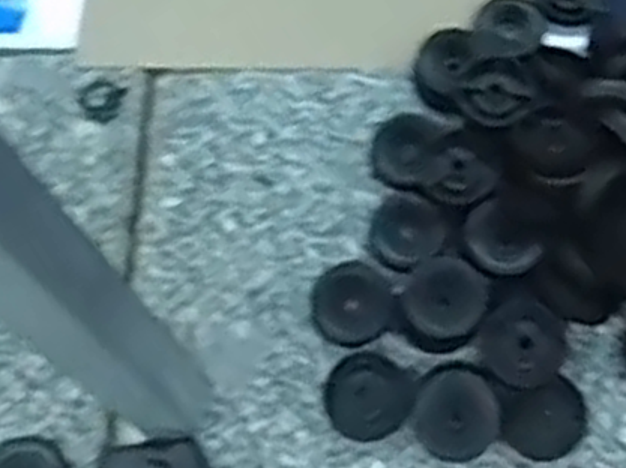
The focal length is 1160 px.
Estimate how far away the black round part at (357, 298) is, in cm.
61.7
